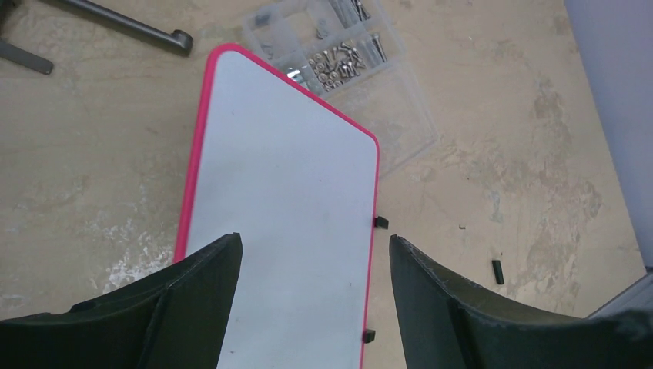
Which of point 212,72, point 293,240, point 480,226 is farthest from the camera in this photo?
point 480,226

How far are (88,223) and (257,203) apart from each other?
0.22 metres

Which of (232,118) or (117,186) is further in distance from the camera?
(117,186)

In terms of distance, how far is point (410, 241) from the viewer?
0.50 meters

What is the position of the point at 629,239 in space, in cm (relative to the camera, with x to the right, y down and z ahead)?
(62.3, 10.9, 68.4)

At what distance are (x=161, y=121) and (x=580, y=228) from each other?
74.4 centimetres

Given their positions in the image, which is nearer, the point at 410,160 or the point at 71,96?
the point at 71,96

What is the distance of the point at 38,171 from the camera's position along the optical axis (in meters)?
0.34

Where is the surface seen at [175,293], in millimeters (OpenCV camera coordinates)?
(-40, 27, 85)

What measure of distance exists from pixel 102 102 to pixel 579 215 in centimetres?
80.3

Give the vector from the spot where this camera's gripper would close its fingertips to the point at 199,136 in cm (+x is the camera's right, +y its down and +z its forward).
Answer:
(-8.6, -6.0, 8.4)

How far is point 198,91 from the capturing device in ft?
1.34

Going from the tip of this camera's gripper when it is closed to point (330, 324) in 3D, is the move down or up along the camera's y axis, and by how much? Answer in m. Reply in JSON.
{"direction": "down", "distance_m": 0.127}

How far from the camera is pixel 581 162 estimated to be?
653 mm

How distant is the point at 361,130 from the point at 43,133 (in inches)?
13.92

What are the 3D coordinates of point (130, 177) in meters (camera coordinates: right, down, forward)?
(-0.229, -0.012, 0.374)

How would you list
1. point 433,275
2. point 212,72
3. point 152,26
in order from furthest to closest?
point 152,26
point 212,72
point 433,275

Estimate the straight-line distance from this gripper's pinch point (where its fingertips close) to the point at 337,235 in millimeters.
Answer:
230

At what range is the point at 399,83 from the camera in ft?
1.69

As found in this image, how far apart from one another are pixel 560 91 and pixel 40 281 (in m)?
0.87

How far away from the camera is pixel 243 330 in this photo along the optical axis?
26.3 centimetres

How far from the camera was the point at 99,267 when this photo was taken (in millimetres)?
355

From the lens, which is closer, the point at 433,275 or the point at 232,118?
the point at 433,275

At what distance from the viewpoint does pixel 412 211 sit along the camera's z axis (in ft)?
1.65

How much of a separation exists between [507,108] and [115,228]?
634 millimetres

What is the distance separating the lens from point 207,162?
0.772ft

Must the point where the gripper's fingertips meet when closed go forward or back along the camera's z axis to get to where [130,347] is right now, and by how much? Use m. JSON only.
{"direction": "back", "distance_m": 0.082}
